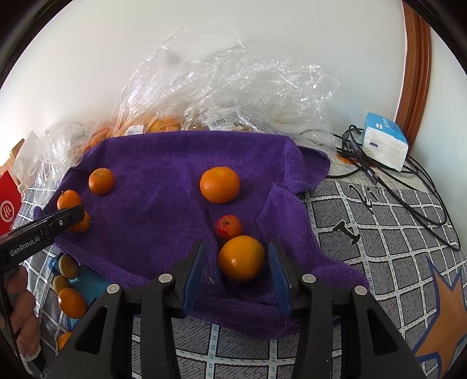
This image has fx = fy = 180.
[request] With an aperture of 3 centimeters, is the gripper too narrow for the smooth orange fruit at (219,184)?
[reply] yes
[request] Reply with right or left: which side of the smooth orange fruit at (219,184) is the oval orange fruit at (101,179) on in the image?
[reply] left
[request] Assuming the camera doesn't move, which way should the purple towel at (148,223) be pushed sideways so it sits in the horizontal centre of the image?
[reply] right
[request] What horizontal direction, left or right, takes the small red fruit at (227,225) to the oval orange fruit at (101,179) in this picture?
[reply] left
